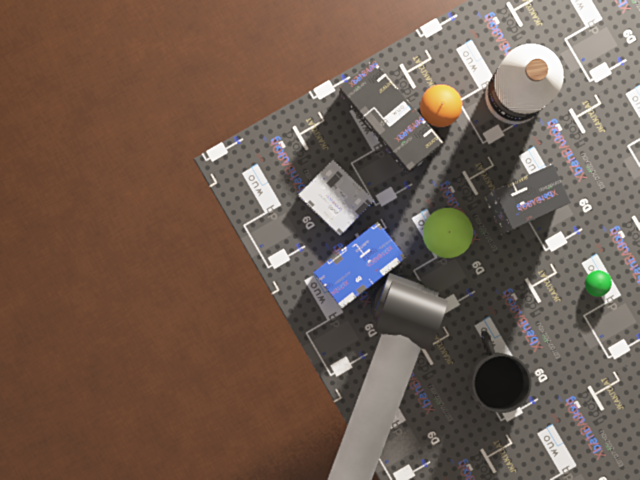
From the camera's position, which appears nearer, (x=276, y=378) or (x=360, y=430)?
(x=360, y=430)

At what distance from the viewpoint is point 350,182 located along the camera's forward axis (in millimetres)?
2891

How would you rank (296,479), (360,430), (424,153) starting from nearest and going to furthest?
(360,430), (424,153), (296,479)

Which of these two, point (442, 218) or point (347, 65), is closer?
point (442, 218)

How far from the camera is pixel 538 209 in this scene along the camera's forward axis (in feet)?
8.993

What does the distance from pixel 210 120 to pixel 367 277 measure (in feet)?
3.407

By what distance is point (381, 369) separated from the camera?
2.472 meters

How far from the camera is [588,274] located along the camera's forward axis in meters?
2.890

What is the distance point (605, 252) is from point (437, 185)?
26.9cm

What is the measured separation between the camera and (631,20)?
292.5 cm

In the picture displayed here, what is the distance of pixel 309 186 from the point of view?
9.483ft

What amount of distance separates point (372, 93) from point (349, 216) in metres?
0.189

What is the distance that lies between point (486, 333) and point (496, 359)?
7.7cm

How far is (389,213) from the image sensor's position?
2.915 meters

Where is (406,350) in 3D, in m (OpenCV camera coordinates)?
(0.109, 0.139, 2.462)

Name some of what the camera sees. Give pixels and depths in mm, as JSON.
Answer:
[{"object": "ball", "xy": [598, 283], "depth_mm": 2871}, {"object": "mug", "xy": [499, 380], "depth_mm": 2902}]

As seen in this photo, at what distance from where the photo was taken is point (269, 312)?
148.92 inches

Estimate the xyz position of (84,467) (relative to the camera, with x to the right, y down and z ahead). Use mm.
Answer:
(-455, 439, 3772)
